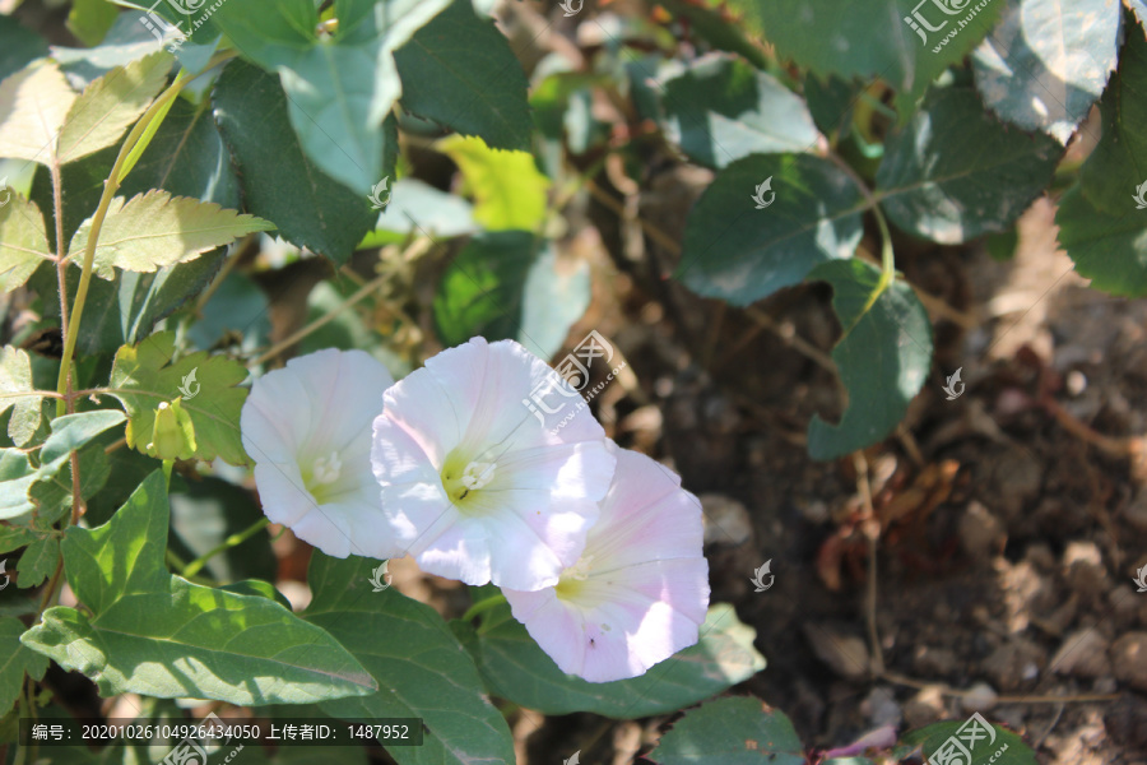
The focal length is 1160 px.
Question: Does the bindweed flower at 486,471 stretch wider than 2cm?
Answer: yes

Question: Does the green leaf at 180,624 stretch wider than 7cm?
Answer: no

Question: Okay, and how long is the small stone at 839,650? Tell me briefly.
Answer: Best guess, 1.6cm.

